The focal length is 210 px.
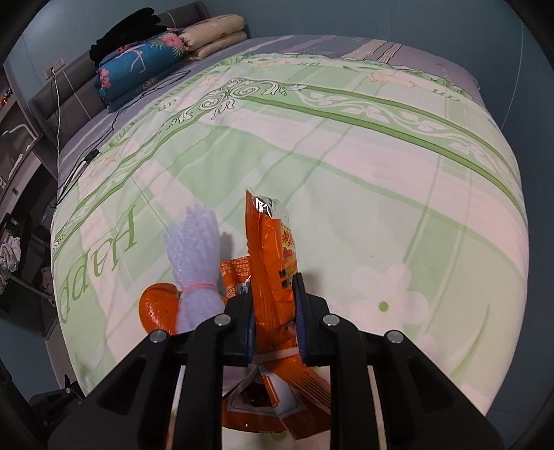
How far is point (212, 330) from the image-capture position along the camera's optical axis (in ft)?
0.23

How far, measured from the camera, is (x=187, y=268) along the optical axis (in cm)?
15.4

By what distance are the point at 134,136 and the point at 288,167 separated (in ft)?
1.51

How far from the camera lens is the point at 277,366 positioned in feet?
0.29

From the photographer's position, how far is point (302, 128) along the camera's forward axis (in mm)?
279

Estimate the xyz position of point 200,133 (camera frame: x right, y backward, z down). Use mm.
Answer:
(-135, -337, -162)

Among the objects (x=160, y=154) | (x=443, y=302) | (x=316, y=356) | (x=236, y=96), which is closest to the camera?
(x=316, y=356)

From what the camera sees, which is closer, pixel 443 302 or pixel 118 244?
pixel 443 302

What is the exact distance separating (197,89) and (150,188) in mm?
397

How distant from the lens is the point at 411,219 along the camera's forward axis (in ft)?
0.55

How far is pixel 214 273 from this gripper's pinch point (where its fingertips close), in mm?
55

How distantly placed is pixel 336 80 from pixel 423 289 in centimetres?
40.8

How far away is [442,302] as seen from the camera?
118mm

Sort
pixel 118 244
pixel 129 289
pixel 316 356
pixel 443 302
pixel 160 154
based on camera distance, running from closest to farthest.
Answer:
pixel 316 356, pixel 443 302, pixel 129 289, pixel 118 244, pixel 160 154

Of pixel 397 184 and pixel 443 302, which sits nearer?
pixel 443 302

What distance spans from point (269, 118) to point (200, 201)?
17.7cm

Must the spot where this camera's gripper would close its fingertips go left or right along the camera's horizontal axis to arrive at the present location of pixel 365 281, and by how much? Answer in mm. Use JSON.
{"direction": "right", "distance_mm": 68}

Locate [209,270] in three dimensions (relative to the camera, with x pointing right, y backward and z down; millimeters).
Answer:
(-51, -154, 34)

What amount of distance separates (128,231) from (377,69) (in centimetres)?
58.7

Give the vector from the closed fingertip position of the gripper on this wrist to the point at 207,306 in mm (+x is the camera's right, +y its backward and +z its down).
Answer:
(-49, -4, 19)

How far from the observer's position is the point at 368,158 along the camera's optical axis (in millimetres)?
219

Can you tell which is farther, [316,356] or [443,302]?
[443,302]

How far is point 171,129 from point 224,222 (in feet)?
1.00

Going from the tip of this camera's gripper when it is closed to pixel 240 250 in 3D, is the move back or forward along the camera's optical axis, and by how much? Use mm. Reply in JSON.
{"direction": "forward", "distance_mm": 65}

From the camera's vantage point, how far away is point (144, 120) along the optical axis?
474 mm

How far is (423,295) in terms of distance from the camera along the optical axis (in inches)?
5.07

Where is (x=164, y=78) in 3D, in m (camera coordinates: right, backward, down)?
(-0.728, -0.989, -0.946)
